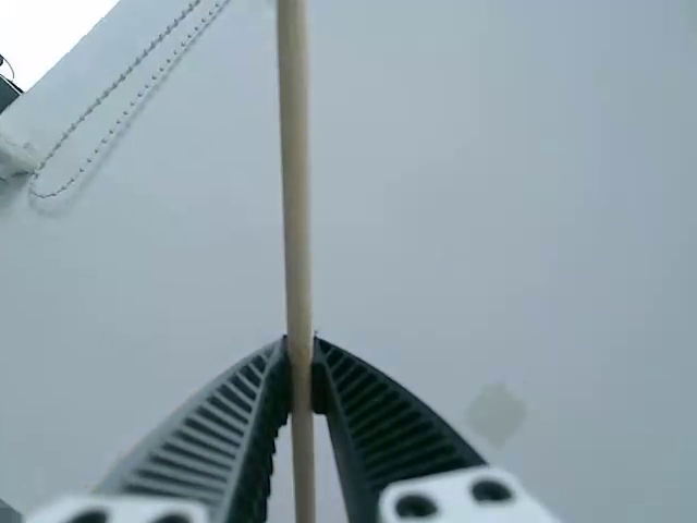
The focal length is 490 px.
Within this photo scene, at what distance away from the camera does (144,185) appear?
0.494 metres

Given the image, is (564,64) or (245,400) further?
(564,64)

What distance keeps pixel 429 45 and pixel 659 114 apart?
23.9 cm

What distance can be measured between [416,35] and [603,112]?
0.681 ft

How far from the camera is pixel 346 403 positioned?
0.101 meters

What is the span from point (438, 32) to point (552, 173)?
20.0 cm

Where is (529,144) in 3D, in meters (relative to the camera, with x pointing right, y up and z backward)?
(0.187, 0.109, -0.485)

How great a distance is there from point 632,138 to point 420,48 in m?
0.229

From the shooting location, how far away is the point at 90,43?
1.808ft

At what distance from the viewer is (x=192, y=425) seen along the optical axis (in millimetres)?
90

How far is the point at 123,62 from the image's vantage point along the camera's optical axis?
541mm

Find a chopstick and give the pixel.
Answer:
(295,163)

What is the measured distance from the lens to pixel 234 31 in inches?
21.69

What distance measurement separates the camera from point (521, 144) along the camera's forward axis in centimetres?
48.5

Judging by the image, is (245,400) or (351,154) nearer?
(245,400)

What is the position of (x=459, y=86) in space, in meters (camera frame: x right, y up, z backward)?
(0.125, 0.174, -0.512)

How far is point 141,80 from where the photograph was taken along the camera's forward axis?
535 millimetres
